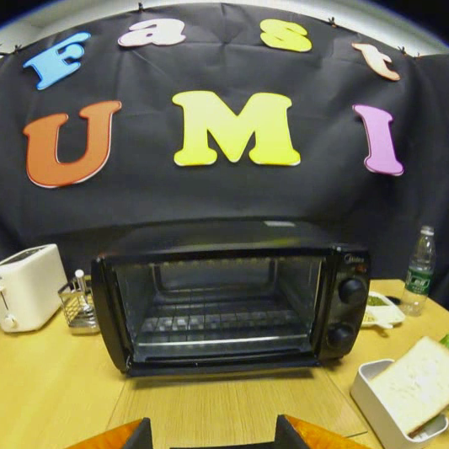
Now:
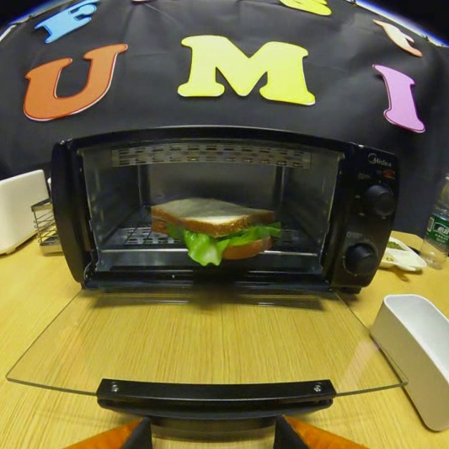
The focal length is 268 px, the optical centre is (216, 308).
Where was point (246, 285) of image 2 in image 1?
[252, 364]
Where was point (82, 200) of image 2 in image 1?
[119, 307]
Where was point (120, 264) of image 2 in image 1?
[153, 355]
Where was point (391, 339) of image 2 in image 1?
[364, 399]
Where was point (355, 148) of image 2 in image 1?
[334, 252]
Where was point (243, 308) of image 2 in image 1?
[252, 383]
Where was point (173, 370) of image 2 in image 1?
[208, 436]
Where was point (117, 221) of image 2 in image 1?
[142, 311]
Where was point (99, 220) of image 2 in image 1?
[132, 317]
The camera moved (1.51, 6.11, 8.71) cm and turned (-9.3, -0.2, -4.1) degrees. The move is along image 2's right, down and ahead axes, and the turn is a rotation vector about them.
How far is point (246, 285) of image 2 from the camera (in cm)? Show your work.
Match in image 1: (252, 364)
Lens distortion: too large to triangulate
Depth by eye ≈ 27.2 cm
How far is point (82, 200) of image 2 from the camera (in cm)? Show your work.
Match in image 1: (119, 307)
Lens distortion: too large to triangulate
Depth by eye ≈ 22.3 cm
